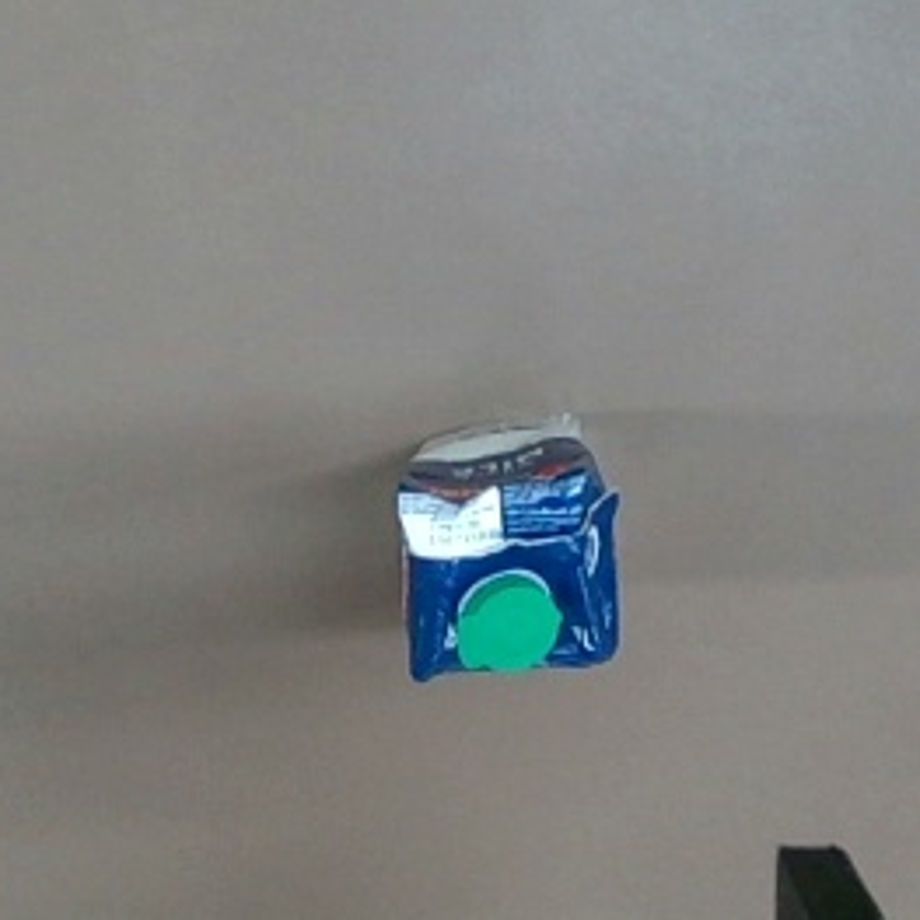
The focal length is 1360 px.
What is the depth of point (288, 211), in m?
0.626
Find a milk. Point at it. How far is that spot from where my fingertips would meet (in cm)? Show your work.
Where the fingertips would meet: pixel (377, 872), depth: about 16.4 cm
Milk: pixel (512, 557), depth: about 43.7 cm
Ahead = object depth - fingertip depth = 43.7 - 16.4 = 27.3 cm
Right of the fingertips: about 2.5 cm
Down from the fingertips: about -0.2 cm
Total distance = sqrt(ahead^2 + right^2 + down^2) = sqrt(27.3^2 + 2.5^2 + (-0.2)^2) = 27.4 cm
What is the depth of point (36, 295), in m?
0.638
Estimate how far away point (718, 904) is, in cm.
66.3
